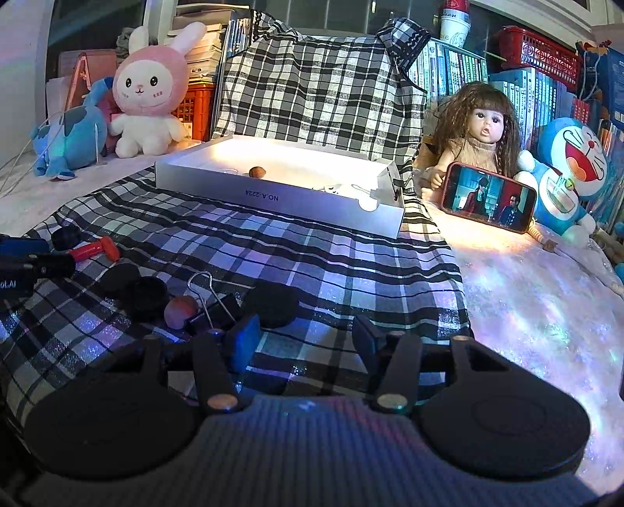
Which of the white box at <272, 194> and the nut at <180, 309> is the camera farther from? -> white box
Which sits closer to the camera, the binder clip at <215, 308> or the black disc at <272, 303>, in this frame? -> binder clip
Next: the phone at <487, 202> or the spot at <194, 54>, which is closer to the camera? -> phone at <487, 202>
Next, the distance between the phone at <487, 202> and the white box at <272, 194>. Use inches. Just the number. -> 12.6
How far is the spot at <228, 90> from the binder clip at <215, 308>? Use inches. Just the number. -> 19.1
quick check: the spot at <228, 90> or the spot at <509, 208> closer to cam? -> spot at <509, 208>
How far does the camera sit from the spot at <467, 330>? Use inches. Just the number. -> 6.8
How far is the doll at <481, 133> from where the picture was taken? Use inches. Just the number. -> 15.2
